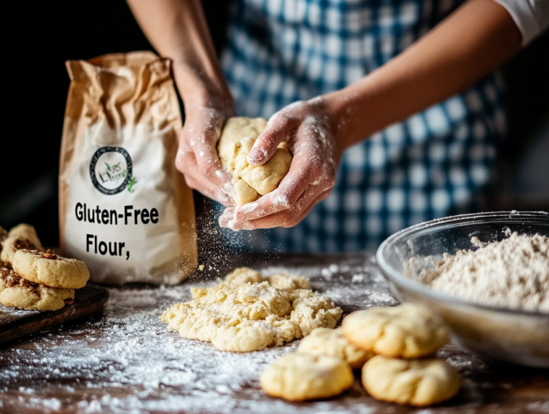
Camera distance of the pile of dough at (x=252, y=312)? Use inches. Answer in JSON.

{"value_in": 28.2}

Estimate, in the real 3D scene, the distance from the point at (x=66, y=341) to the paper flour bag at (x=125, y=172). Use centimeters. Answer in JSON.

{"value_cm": 20.1}

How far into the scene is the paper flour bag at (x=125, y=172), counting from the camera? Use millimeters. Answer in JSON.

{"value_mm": 841}

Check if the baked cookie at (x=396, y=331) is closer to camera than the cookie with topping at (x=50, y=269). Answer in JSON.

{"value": true}

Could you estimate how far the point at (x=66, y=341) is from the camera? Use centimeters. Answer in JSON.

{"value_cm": 71.8}

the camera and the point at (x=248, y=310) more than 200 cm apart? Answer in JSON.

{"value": false}

